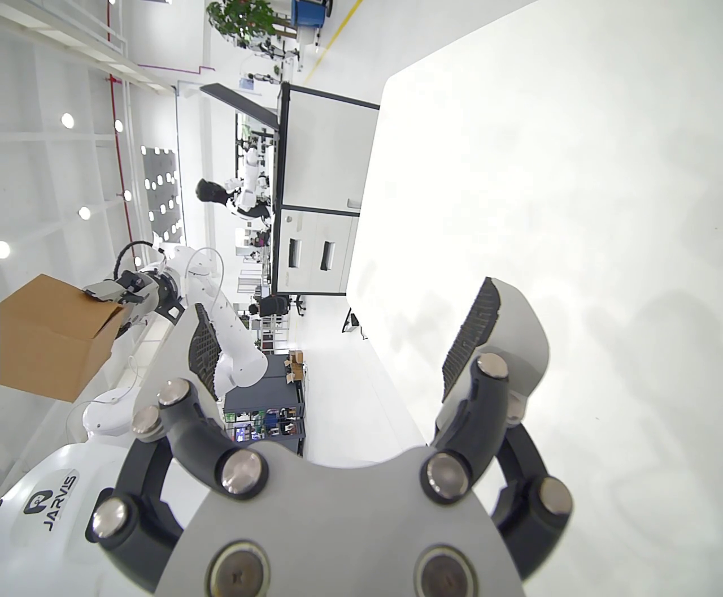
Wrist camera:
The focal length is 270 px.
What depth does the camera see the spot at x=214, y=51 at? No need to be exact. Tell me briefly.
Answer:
The camera is separated from the spot at x=214, y=51 by 530 centimetres.
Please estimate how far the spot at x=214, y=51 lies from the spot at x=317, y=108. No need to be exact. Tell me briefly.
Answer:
Measured point to point, the spot at x=214, y=51 and the spot at x=317, y=108 are 680 centimetres apart.
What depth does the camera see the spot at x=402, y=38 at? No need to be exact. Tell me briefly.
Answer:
Along the camera's viewing axis, the spot at x=402, y=38 is 182 centimetres out.
